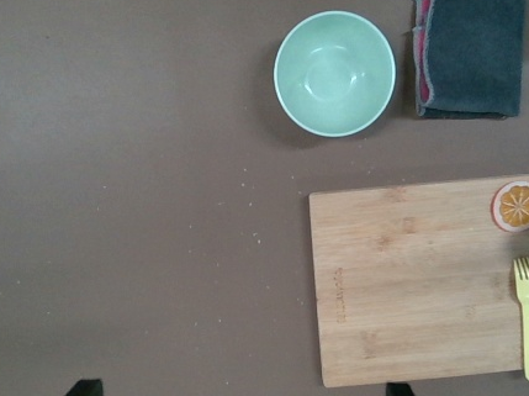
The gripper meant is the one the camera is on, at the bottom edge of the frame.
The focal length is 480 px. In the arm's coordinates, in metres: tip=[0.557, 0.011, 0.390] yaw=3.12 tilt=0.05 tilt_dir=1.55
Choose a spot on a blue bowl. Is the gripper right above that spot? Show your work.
Blue bowl: at (333, 63)
Where the gripper would land: (267, 215)
Error right in the image ≈ 0.071 m
Error up in the image ≈ 0.165 m
Image right, in the arm's axes = (cos(yaw), sin(yaw)) = (cos(3.12), sin(3.12)) = (-1.000, 0.022)
Image up, in the arm's axes = (-sin(yaw), cos(yaw)) = (-0.022, -1.000)
Move = error right · image right + error up · image up = 0.071 · (-1.000, 0.022) + 0.165 · (-0.022, -1.000) = (-0.075, -0.163) m
New position = tip + move = (0.557, 0.011) + (-0.075, -0.163) = (0.482, -0.152) m
Distance to move = √((-0.075)² + (-0.163)²) = 0.179 m
Lined up (within 0.02 m)? 0.179 ≥ 0.02, so no
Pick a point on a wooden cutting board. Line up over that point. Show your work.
Wooden cutting board: at (413, 260)
Where the gripper would land: (267, 215)
Error right in the image ≈ 0.166 m
Error up in the image ≈ -0.052 m
Image right, in the arm's axes = (cos(yaw), sin(yaw)) = (cos(3.12), sin(3.12)) = (-1.000, 0.022)
Image up, in the arm's axes = (-sin(yaw), cos(yaw)) = (-0.022, -1.000)
Move = error right · image right + error up · image up = 0.166 · (-1.000, 0.022) + (-0.052) · (-0.022, -1.000) = (-0.165, 0.056) m
New position = tip + move = (0.557, 0.011) + (-0.165, 0.056) = (0.392, 0.067) m
Distance to move = √((-0.165)² + 0.056²) = 0.174 m
Already lined up (within 0.02 m)? 0.174 ≥ 0.02, so no
